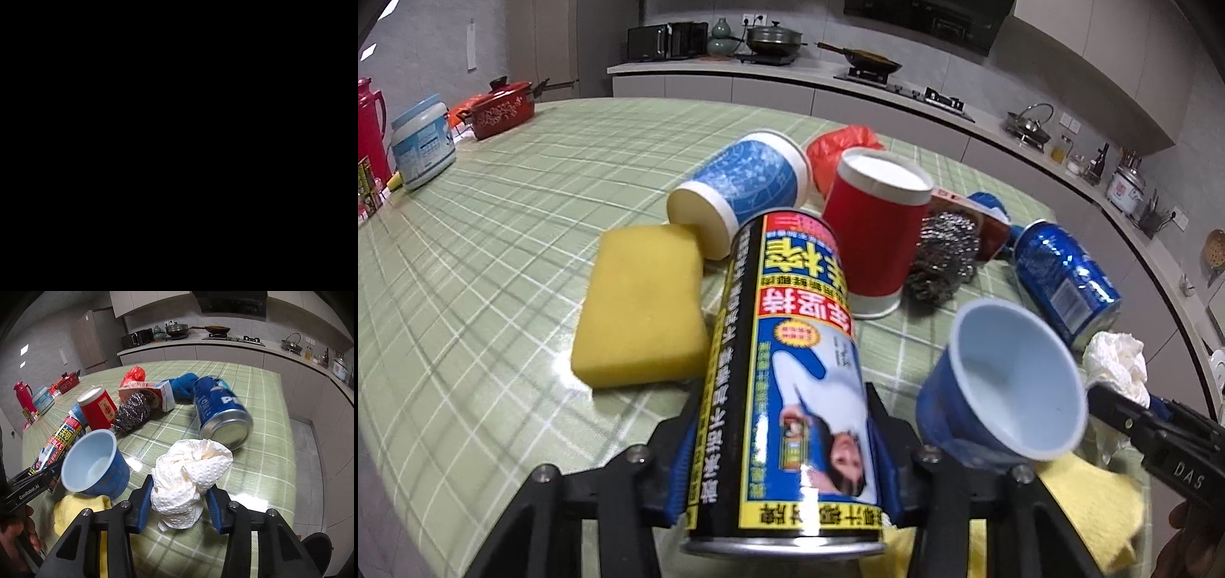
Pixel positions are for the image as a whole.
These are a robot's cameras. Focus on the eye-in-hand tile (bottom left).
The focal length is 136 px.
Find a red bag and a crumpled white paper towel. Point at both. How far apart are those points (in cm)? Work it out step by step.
Red bag: at (134, 376), depth ≈ 26.6 cm
Crumpled white paper towel: at (188, 472), depth ≈ 9.4 cm
Difference in the image plane ≈ 20.0 cm
Depth difference = 26.6 - 9.4 = 17.2 cm
Distance = sqrt(difference in the image plane^2 + depth difference^2) = sqrt(20.0^2 + 17.2^2) = 26.4 cm
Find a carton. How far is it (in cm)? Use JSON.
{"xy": [155, 394], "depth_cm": 19.9}
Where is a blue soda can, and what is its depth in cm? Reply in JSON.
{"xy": [221, 412], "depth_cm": 12.0}
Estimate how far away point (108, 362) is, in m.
1.67
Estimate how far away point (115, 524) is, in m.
0.06
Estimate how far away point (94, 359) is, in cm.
163.8
